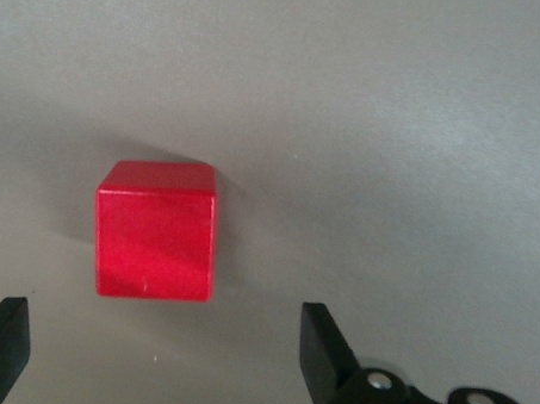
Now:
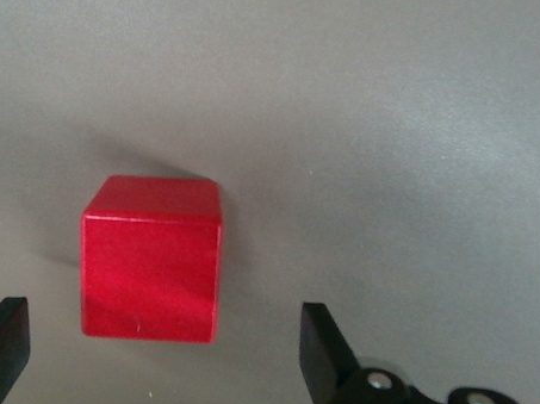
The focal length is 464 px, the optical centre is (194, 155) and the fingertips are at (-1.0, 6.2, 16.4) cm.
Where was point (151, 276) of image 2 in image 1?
[155, 241]
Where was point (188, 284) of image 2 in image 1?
[187, 247]
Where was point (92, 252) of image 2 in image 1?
[105, 221]
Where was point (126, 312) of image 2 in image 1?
[134, 273]
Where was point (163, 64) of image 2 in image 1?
[165, 62]
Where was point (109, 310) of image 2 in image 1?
[119, 271]
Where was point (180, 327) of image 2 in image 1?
[180, 286]
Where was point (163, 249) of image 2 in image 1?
[166, 219]
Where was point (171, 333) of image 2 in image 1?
[172, 291]
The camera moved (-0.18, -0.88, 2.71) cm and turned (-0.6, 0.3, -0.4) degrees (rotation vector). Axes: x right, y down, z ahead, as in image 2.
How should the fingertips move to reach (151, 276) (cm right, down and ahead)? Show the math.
Match in image 1: (155, 241)
Lens distortion: small
With the camera's turn undone = (155, 241) rotated by (0.6, -0.3, 0.4) degrees = (152, 236)
Parallax in y = 236 − 276 = -40 px
Pixels from centre = 236 − 155 = 81 px
Depth = (focal length × move down − pixels from centre × move ahead) / parallax = (464 × (-0.88) − 81 × 2.71) / (-40) = (-408.32 − 219.51) / (-40) = -627.83 / (-40) = 15.7 cm
Right of the camera = (x − centre x) × depth / focal length = (151 − 194) × 15.7 / 464 = -1.5 cm
Down from the camera = (y − centre y) × depth / focal length = (276 − 155) × 15.7 / 464 = 4.1 cm
Offset = (right, down, depth) − fingertips = (-1.5, 4.1, 15.7) − (-1.0, 6.2, 16.4) = (-0.5, -2.1, -0.7) cm
Is that point where the fingertips would close? no
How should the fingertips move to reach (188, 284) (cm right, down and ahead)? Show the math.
Match in image 1: (187, 247)
Lens distortion: small
With the camera's turn undone = (187, 247) rotated by (0.6, -0.3, 0.4) degrees = (184, 242)
Parallax in y = 242 − 284 = -42 px
Pixels from centre = 242 − 155 = 87 px
Depth = (focal length × move down − pixels from centre × move ahead) / parallax = (464 × (-0.88) − 87 × 2.71) / (-42) = (-408.32 − 235.77) / (-42) = -644.09 / (-42) = 15.3 cm
Right of the camera = (x − centre x) × depth / focal length = (188 − 194) × 15.3 / 464 = -0.2 cm
Down from the camera = (y − centre y) × depth / focal length = (284 − 155) × 15.3 / 464 = 4.3 cm
Offset = (right, down, depth) − fingertips = (-0.2, 4.3, 15.3) − (-1.0, 6.2, 16.4) = (0.8, -1.9, -1.1) cm
Is that point where the fingertips would close? no
